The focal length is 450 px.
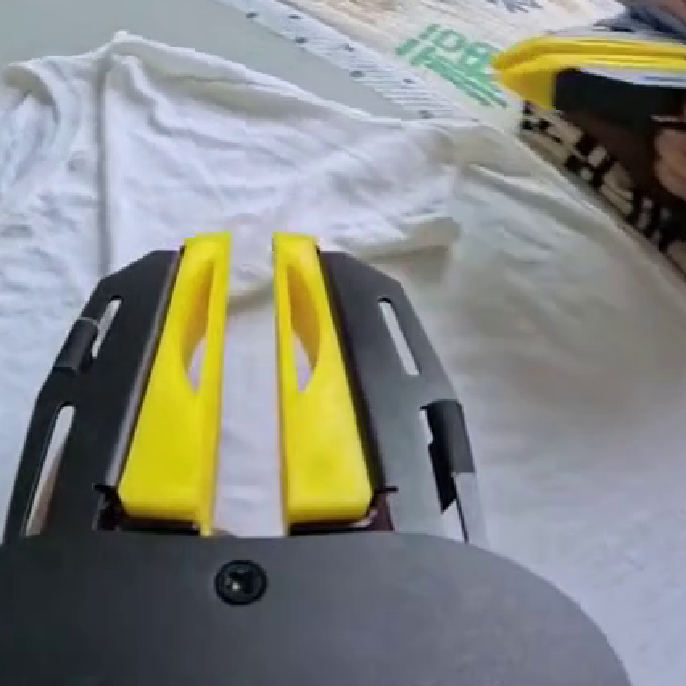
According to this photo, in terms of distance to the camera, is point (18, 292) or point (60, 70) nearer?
point (18, 292)

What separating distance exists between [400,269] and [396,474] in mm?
165

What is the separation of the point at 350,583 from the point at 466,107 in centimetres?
33.4

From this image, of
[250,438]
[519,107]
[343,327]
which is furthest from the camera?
[519,107]

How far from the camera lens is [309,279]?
0.10m

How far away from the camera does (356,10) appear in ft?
1.11

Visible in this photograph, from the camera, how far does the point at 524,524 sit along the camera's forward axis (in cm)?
19.2

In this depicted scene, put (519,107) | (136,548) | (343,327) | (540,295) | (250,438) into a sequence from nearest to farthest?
(136,548), (343,327), (250,438), (540,295), (519,107)

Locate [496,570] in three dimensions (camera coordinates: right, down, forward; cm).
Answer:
(2.2, 3.2, 5.9)

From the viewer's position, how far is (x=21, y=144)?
0.22 m

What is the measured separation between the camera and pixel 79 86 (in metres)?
0.24

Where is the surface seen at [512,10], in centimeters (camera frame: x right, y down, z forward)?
(20.0, -33.3, 38.1)

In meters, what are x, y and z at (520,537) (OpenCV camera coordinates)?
(0.079, 0.087, 0.190)

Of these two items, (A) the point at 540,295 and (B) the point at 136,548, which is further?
(A) the point at 540,295

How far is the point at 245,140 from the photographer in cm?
24.3

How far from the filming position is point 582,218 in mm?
263

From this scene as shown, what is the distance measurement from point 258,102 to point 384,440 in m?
0.25

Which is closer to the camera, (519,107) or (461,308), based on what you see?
(461,308)

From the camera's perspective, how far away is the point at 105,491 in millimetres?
64

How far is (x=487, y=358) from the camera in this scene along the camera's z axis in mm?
218

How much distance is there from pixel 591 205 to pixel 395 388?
260 millimetres

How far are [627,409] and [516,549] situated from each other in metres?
0.10
